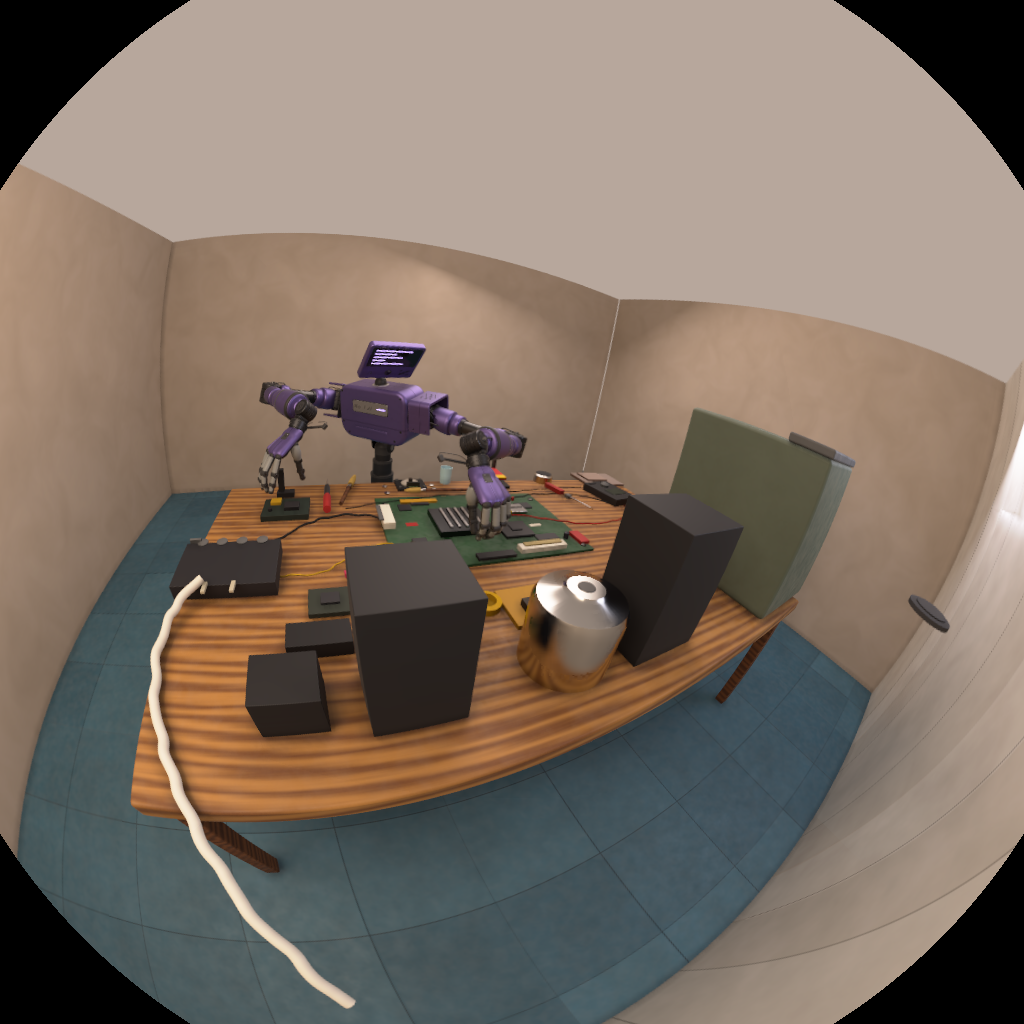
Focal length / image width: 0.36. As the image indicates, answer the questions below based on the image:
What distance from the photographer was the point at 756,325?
8.338 feet

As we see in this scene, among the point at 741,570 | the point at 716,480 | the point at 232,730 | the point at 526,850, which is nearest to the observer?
the point at 232,730

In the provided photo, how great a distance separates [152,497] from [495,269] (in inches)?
164.07

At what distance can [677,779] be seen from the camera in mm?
1256

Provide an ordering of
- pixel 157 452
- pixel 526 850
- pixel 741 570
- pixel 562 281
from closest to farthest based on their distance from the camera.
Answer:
pixel 526 850 → pixel 741 570 → pixel 157 452 → pixel 562 281

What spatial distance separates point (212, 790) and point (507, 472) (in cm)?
429.3

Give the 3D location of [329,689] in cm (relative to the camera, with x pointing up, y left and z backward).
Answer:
(-41.6, 42.8, -71.1)

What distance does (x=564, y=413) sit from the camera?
4502 mm

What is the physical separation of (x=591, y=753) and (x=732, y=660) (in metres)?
1.339

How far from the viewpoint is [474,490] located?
4.206 ft

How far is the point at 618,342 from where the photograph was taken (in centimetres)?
419.8

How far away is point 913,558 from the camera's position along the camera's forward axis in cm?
147.7

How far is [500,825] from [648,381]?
4.241m

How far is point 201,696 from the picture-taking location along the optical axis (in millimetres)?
554

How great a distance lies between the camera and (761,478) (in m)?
1.217

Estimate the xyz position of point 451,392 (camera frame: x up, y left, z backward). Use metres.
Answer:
(1.286, 0.651, -3.745)

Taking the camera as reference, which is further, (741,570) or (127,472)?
(127,472)

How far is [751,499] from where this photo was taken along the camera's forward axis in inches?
49.79

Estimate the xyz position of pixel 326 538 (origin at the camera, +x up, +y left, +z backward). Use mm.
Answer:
(-103, 722, -1291)

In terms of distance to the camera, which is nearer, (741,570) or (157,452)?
(741,570)

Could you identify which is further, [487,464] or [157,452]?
[157,452]

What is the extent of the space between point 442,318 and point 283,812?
387.5 centimetres

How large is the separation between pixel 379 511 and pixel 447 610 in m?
1.027
